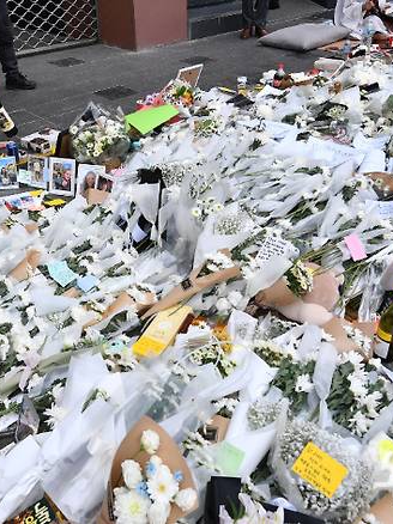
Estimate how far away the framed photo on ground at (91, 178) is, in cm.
321.1
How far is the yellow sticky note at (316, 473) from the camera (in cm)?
135.4
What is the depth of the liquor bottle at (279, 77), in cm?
457.4
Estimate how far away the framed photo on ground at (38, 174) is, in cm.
335.7
